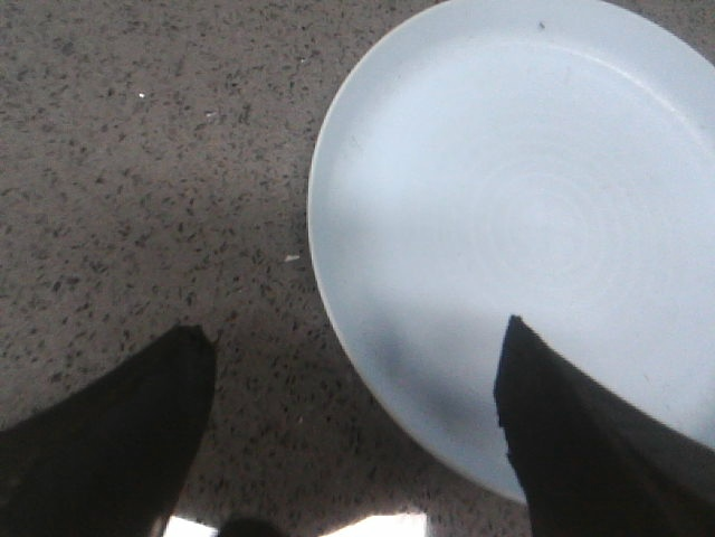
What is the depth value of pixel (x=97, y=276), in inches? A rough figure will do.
Somewhere near 7 in.

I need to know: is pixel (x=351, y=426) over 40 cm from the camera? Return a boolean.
false

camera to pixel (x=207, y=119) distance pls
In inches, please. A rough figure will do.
8 in or so.

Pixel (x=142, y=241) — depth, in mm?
It's about 189 mm away.

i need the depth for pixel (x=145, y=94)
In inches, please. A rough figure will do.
Maybe 8 in.

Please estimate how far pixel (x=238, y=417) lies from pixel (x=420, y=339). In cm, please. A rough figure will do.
The distance is about 7 cm.

